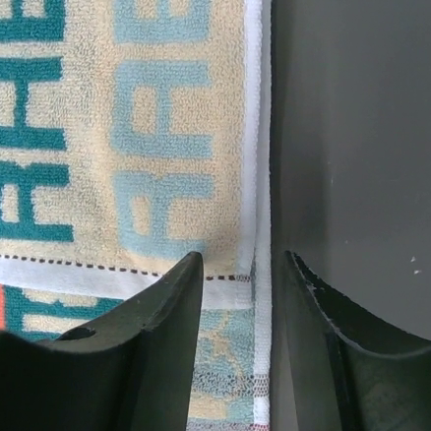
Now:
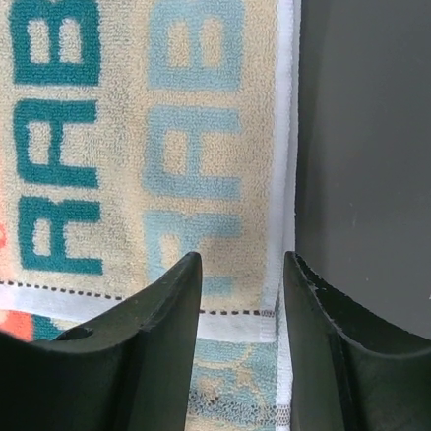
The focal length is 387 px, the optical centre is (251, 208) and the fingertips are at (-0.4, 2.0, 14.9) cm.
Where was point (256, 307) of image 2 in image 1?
[231, 272]
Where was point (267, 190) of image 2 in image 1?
[238, 147]
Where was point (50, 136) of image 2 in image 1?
[15, 96]
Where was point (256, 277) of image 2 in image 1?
[230, 240]
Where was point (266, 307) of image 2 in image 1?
[241, 271]
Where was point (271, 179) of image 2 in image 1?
[242, 135]
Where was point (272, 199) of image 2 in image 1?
[244, 156]
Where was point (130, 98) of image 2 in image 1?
[96, 54]
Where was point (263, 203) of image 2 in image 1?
[235, 160]
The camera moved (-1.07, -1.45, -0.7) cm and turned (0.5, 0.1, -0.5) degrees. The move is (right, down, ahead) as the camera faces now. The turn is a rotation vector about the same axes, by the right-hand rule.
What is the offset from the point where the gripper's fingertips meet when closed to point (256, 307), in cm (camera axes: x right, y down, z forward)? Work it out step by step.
Match in image 1: (231, 272)
Lens distortion: small
Corrected for the turn = (231, 272) rotated by (-0.5, -0.1, 0.5) degrees = (230, 275)
Parallax in y = 275 - 307 = -32 px
Pixels from centre = 275 - 208 = 67 px
Depth = (focal length * move down - pixels from centre * move ahead) / parallax = (387 * (-1.45) - 67 * (-0.7)) / (-32) = (-561.15 - (-46.9)) / (-32) = -514.25 / (-32) = 16.1 cm
Right of the camera = (x - centre x) * depth / focal length = (256 - 251) * 16.1 / 387 = 0.2 cm
Down from the camera = (y - centre y) * depth / focal length = (307 - 208) * 16.1 / 387 = 4.1 cm
Offset = (right, down, depth) - fingertips = (0.2, 4.1, 16.1) - (-0.4, 2.0, 14.9) = (0.6, 2.1, 1.2) cm
Between the fingers? no
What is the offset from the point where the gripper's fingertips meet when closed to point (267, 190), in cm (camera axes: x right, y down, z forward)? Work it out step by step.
Match in image 1: (238, 147)
Lens distortion: small
Corrected for the turn = (238, 147) rotated by (-0.5, -0.1, 0.5) degrees = (238, 150)
Parallax in y = 150 - 190 = -40 px
Pixels from centre = 150 - 208 = -58 px
Depth = (focal length * move down - pixels from centre * move ahead) / parallax = (387 * (-1.45) - (-58) * (-0.7)) / (-40) = (-561.15 - 40.6) / (-40) = -601.75 / (-40) = 15.0 cm
Right of the camera = (x - centre x) * depth / focal length = (267 - 251) * 15.0 / 387 = 0.6 cm
Down from the camera = (y - centre y) * depth / focal length = (190 - 208) * 15.0 / 387 = -0.7 cm
Offset = (right, down, depth) - fingertips = (0.6, -0.7, 15.0) - (-0.4, 2.0, 14.9) = (1.0, -2.7, 0.1) cm
Between the fingers? no
